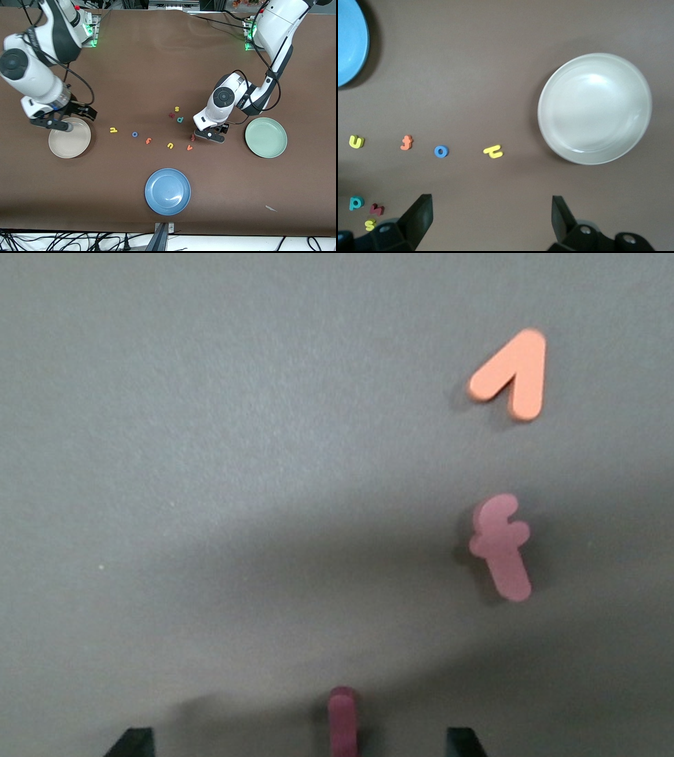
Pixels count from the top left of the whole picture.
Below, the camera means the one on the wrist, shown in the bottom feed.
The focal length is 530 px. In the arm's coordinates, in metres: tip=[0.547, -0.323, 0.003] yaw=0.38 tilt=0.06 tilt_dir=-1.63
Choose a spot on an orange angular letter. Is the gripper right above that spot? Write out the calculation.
Orange angular letter: at (511, 372)
Going straight down, the gripper lands at: (304, 725)
Offset right in the picture ≈ 0.064 m
Offset up in the picture ≈ 0.111 m
Picture right, in the arm's axes = (cos(yaw), sin(yaw)) = (cos(0.38), sin(0.38)) = (0.929, 0.371)
Picture up, in the arm's axes = (-sin(yaw), cos(yaw)) = (-0.371, 0.929)
Move = offset right × picture right + offset up × picture up = 0.064 × (0.929, 0.371) + 0.111 × (-0.371, 0.929) = (0.018, 0.127) m
Goal = tip + move = (0.547, -0.323) + (0.018, 0.127) = (0.565, -0.196) m
Distance to move = √(0.018² + 0.127²) = 0.128 m
Lined up (within 0.02 m)? 0.128 ≥ 0.02, so no
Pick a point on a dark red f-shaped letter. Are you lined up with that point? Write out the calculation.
Dark red f-shaped letter: at (500, 544)
Going straight down, the gripper lands at: (304, 725)
Offset right in the picture ≈ 0.062 m
Offset up in the picture ≈ 0.060 m
Picture right, in the arm's axes = (cos(yaw), sin(yaw)) = (cos(0.38), sin(0.38)) = (0.929, 0.371)
Picture up, in the arm's axes = (-sin(yaw), cos(yaw)) = (-0.371, 0.929)
Move = offset right × picture right + offset up × picture up = 0.062 × (0.929, 0.371) + 0.060 × (-0.371, 0.929) = (0.035, 0.079) m
Goal = tip + move = (0.547, -0.323) + (0.035, 0.079) = (0.582, -0.244) m
Distance to move = √(0.035² + 0.079²) = 0.086 m
Lined up (within 0.02 m)? 0.086 ≥ 0.02, so no
